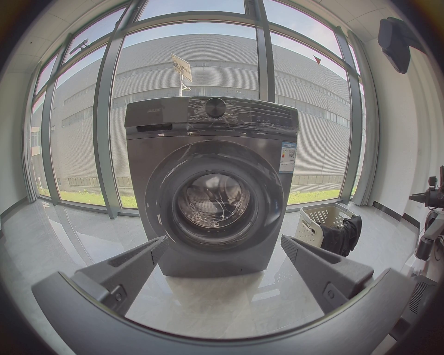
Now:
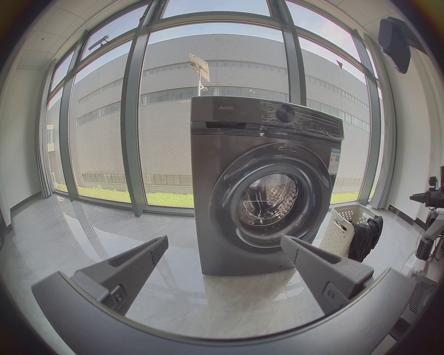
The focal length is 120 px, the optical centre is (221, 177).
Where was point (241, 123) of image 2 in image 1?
[168, 124]
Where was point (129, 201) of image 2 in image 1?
[104, 204]
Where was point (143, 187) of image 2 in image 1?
[117, 190]
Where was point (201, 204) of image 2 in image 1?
[143, 205]
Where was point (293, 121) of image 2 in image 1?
[225, 115]
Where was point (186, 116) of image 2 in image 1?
hidden
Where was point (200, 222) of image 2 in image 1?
[146, 223]
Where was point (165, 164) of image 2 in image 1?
hidden
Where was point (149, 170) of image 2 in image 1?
[121, 173]
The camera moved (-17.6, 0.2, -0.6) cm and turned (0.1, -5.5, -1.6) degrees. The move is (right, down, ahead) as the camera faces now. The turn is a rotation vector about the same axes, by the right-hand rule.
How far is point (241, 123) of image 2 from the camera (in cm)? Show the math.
Same point in image 1: (168, 124)
Lens distortion: too large to triangulate
Estimated depth ≈ 33.3 cm
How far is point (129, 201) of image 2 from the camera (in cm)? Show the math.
Same point in image 1: (104, 204)
Lens distortion: too large to triangulate
Estimated depth ≈ 117.5 cm
